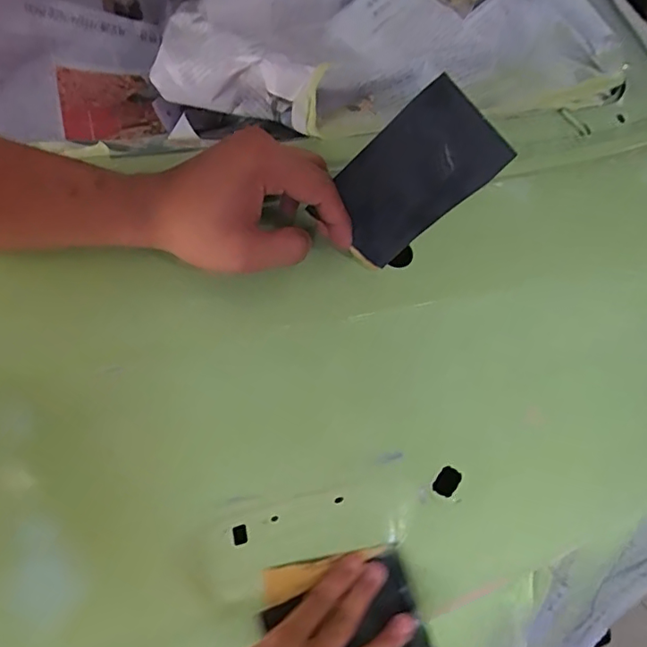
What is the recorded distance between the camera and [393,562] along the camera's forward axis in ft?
1.406

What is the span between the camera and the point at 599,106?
0.584m

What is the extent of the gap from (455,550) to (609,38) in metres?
0.600

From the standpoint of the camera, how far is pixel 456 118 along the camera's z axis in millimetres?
315

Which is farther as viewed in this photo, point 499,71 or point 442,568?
point 499,71

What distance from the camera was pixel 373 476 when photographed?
0.415 m

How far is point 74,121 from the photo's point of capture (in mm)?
620

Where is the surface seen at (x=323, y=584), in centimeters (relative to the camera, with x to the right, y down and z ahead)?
(0.0, 19.3, 40.9)

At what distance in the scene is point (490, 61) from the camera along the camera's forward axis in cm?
53.5

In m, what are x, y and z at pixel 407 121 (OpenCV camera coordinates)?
(0.051, -0.123, 0.335)

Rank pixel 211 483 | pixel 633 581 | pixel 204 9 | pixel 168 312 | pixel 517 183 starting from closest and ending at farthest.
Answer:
1. pixel 168 312
2. pixel 211 483
3. pixel 517 183
4. pixel 204 9
5. pixel 633 581

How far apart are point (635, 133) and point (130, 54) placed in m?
0.596

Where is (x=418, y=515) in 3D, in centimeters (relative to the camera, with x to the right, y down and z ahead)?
(7.4, 14.9, 43.0)

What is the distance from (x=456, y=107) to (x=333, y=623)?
34.8cm

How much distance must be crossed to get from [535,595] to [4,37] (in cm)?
81.9

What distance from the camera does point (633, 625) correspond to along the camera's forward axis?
1.275 meters

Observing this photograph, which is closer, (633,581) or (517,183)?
(517,183)

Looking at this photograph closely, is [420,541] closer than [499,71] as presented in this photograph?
Yes

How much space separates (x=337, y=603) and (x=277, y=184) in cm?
29.6

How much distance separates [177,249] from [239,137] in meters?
0.078

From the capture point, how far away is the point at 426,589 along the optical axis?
43.8cm

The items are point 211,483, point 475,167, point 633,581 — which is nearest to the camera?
point 475,167

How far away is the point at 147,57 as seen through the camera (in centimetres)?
67.9
